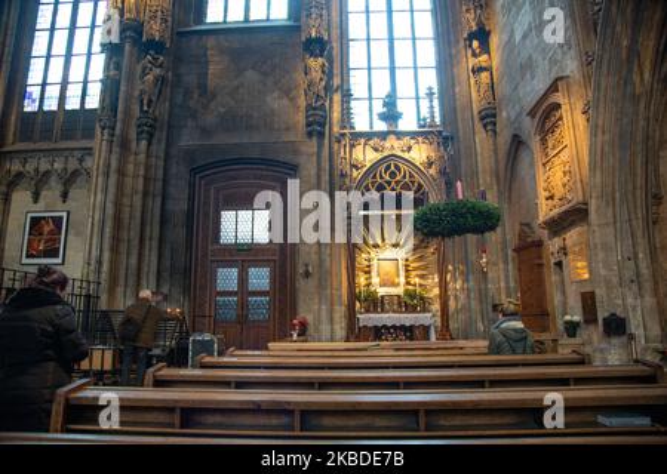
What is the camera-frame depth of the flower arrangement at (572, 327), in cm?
673.0
